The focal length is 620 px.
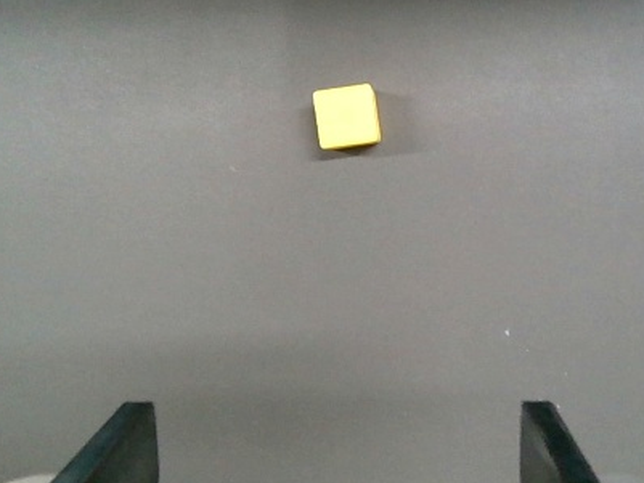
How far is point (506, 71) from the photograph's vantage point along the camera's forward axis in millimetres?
545

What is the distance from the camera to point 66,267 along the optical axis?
2.076ft

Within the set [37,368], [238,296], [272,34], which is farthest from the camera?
[37,368]

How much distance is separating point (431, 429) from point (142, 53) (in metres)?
0.452

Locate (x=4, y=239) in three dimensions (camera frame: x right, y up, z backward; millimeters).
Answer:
(-315, 3, -640)

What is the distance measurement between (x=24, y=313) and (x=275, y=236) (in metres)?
0.268

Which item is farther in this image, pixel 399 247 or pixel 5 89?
pixel 5 89

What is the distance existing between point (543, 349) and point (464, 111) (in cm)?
23.2

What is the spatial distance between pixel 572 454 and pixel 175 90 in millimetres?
541

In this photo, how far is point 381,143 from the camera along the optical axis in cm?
57.0

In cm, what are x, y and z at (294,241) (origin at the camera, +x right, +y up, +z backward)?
(-2.5, 0.1, -59.4)

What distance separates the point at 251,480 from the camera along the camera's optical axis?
63.2cm

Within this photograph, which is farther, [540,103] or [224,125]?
[224,125]

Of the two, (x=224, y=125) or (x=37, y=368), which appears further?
(x=37, y=368)

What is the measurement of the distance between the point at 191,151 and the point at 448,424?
0.357 metres

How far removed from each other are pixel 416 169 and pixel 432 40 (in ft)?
0.387

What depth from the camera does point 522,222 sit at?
559mm

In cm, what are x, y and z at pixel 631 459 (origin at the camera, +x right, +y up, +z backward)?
(29.1, -20.5, -57.2)

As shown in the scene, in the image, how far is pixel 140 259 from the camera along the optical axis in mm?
620

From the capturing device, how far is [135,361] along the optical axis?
0.634m

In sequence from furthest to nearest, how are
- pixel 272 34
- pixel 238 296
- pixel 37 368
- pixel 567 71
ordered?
pixel 37 368, pixel 238 296, pixel 272 34, pixel 567 71

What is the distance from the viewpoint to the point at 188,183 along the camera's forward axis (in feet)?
1.978

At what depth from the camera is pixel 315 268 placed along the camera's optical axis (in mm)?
594
